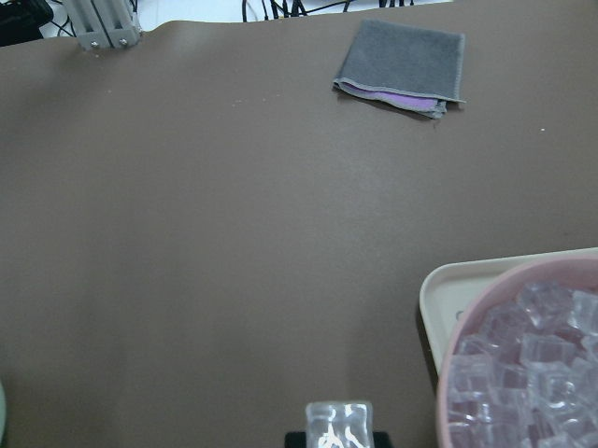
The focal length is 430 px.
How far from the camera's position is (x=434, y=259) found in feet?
1.216

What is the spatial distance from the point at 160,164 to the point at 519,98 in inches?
15.17

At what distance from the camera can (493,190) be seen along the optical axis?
40.6cm

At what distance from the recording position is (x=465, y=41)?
515 mm

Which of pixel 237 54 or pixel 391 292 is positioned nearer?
pixel 391 292

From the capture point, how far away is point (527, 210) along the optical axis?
15.53 inches

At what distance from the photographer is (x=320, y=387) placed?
0.319m

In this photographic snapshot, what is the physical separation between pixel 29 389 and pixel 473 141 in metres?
0.446

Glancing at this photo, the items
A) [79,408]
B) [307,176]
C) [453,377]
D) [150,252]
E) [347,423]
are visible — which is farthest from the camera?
[307,176]

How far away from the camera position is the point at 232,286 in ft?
1.186

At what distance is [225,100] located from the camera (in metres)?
0.471

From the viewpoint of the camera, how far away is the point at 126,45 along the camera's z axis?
514mm

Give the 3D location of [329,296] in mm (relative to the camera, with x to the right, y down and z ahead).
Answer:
(24, 61, 355)

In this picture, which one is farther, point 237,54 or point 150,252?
point 237,54

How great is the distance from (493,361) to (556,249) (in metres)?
0.166

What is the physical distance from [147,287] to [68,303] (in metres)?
0.064

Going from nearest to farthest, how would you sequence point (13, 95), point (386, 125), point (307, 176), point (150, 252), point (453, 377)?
point (453, 377) → point (150, 252) → point (307, 176) → point (386, 125) → point (13, 95)

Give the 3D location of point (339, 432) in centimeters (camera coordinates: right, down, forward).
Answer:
(1.3, 6.8, 14.0)

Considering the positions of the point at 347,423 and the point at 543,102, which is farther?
the point at 543,102

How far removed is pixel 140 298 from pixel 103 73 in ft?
0.944

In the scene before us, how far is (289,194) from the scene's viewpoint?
408mm

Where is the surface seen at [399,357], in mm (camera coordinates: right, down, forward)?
(75, 103, 328)

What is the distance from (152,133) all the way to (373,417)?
34.0 centimetres
